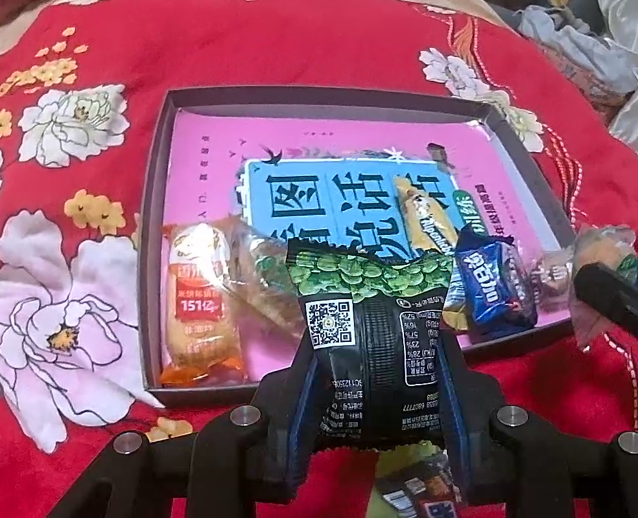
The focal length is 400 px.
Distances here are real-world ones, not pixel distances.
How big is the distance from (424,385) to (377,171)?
0.23 meters

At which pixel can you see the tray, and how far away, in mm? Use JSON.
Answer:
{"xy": [159, 247], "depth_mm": 220}

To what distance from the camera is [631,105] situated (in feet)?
3.44

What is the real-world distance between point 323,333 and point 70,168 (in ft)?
0.78

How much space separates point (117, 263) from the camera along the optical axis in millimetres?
225

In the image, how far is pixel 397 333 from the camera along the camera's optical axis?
0.337 feet

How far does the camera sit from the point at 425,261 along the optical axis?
121mm

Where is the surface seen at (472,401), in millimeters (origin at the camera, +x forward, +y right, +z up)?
(82, 34, -33)

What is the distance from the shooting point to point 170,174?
26.6 centimetres

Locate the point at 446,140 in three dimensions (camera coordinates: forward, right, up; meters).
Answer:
(0.341, 0.115, 0.109)

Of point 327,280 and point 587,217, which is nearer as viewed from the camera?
point 327,280

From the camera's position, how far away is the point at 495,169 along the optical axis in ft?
1.08

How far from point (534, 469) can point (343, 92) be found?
31.7 cm

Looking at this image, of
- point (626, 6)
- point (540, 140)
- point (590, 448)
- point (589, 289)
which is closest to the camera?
point (590, 448)

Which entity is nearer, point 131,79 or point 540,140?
point 131,79

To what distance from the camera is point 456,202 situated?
0.996 feet

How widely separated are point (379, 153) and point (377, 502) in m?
0.26

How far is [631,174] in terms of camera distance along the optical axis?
365 mm
